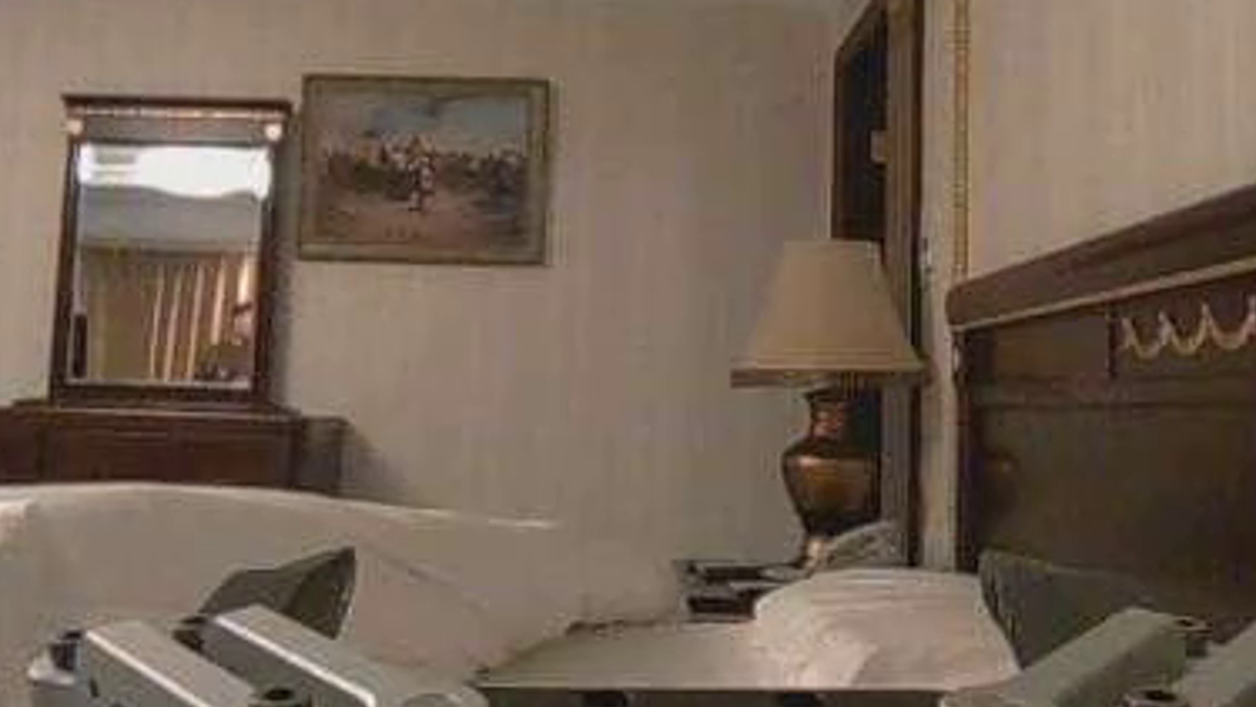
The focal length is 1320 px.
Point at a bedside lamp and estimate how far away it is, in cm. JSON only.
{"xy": [828, 340], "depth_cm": 270.9}
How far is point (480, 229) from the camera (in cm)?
412.3
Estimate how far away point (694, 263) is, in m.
4.12
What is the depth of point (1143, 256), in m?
1.56
